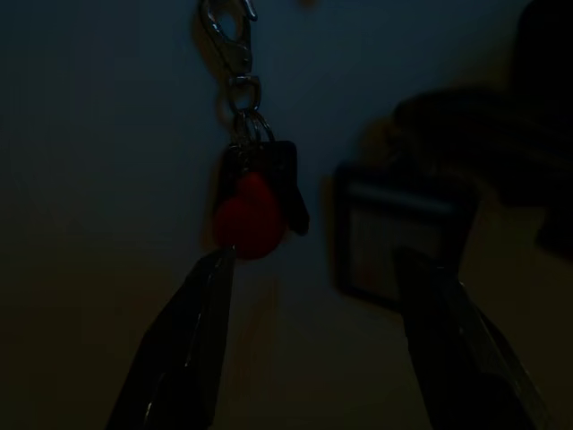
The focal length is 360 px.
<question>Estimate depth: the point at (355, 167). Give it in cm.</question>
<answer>Approximately 14.3 cm.</answer>
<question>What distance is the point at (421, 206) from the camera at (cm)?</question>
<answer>That's 12.8 cm.</answer>
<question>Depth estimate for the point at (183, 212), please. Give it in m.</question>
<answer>Close to 0.181 m.</answer>
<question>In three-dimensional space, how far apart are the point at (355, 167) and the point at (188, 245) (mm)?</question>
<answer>Just about 99 mm.</answer>
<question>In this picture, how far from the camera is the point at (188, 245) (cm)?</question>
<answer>Close to 19.0 cm.</answer>
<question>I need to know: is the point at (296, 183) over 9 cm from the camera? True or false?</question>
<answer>true</answer>
